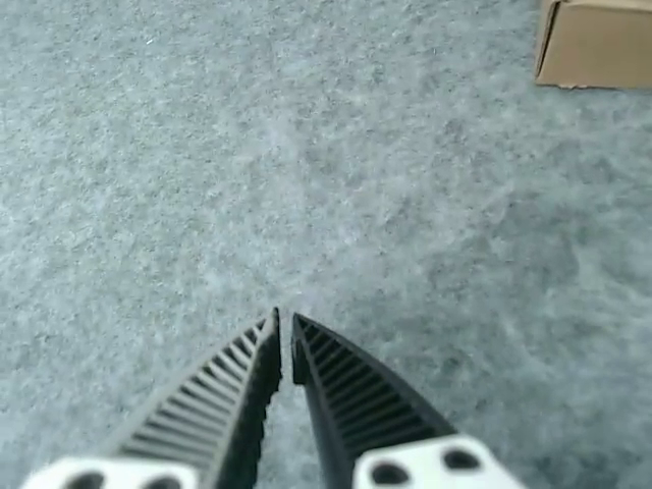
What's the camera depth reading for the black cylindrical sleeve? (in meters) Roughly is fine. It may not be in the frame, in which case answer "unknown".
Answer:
unknown
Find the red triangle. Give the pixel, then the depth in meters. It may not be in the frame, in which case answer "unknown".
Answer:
unknown
what is distance of the box to the camera
(in meters) Roughly is fine. It may not be in the frame, in which case answer "unknown".
Answer:
0.17
So how far away from us is the point at [334, 25] in this picture? (in meters) Roughly is fine.
Answer:
0.24
Distance of the point at [583, 142] from the lens? (in meters) Roughly is fine.
Answer:
0.19
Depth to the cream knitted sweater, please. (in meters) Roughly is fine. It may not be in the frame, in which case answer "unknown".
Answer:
unknown
